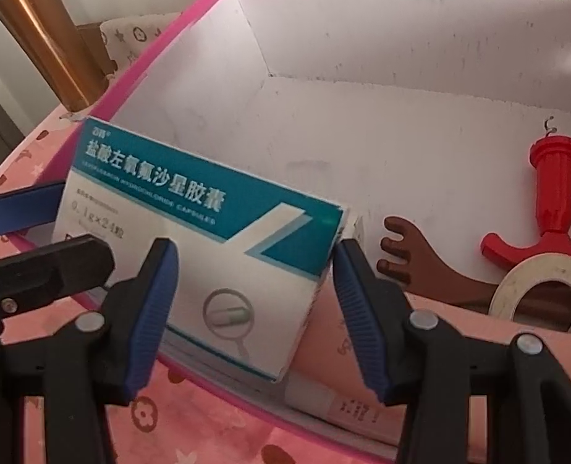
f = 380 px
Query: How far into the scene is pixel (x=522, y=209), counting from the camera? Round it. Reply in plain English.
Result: It's roughly 8 in from the lens.
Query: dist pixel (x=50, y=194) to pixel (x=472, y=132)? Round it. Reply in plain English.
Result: I get 10 in.
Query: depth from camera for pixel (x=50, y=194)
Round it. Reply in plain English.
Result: Maybe 6 in.
